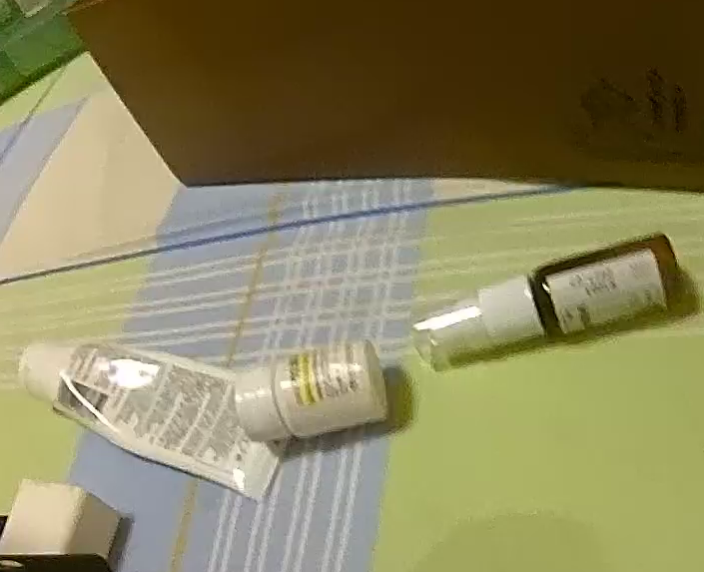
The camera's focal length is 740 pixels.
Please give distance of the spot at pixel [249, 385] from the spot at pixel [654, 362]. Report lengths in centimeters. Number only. 13.4
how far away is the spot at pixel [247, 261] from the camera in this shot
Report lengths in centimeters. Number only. 33.8
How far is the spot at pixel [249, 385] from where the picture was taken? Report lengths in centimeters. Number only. 24.7
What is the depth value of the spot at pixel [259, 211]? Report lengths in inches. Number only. 14.0
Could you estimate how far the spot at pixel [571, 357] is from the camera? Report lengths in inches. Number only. 9.4
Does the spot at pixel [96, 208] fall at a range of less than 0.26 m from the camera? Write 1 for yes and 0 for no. 0
